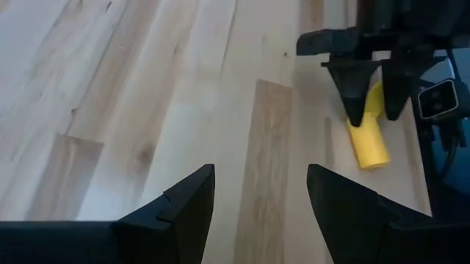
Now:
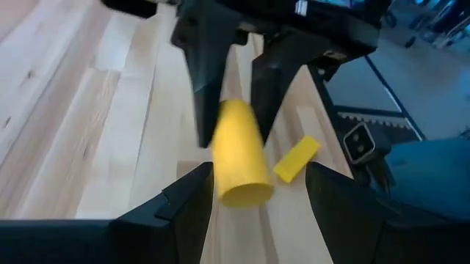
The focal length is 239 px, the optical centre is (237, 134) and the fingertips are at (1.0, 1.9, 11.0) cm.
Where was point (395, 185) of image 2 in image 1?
[464, 147]
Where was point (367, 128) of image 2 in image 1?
[454, 85]
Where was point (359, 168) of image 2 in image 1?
[426, 126]
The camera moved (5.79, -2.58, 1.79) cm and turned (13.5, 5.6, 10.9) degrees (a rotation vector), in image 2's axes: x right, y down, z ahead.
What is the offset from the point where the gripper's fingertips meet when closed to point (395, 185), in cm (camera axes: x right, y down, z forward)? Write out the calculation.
Match in image 1: (464, 147)
Lens distortion: small
Without the rotation = (464, 147) rotated by (-13.5, -5.6, -10.9) degrees = (431, 162)
Disparity in x = 431 - 395 = 36 px
Pixels from centre = 431 - 237 = 194 px
Depth = (focal length · move right - pixels from centre · move ahead) / disparity = (239 · 5.79 - 194 · 1.79) / 36 = (1383.81 - 347.26) / 36 = 1036.55 / 36 = 28.8 cm
Right of the camera ≈ 19.3 cm
Down from the camera ≈ 6.3 cm
From the fingertips = (right, down, depth) - fingertips = (19.3, 6.3, 28.8) - (1.0, 1.9, 11.0) = (18.3, 4.4, 17.8) cm
Would the fingertips close on that exact spot? no
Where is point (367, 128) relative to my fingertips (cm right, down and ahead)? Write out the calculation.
Match in image 1: (454, 85)
Lens distortion: small
Without the rotation = (454, 85) rotated by (-13.5, -5.6, -10.9) degrees = (402, 110)
Disparity in x = 402 - 367 = 35 px
Pixels from centre = 402 - 237 = 165 px
Depth = (focal length · move right - pixels from centre · move ahead) / disparity = (239 · 5.79 - 165 · 1.79) / 35 = (1383.81 - 295.35) / 35 = 1088.46 / 35 = 31.1 cm
Right of the camera ≈ 17.1 cm
Down from the camera ≈ -0.7 cm
From the fingertips = (right, down, depth) - fingertips = (17.1, -0.7, 31.1) - (1.0, 1.9, 11.0) = (16.1, -2.6, 20.1) cm
Would the fingertips close on that exact spot? no
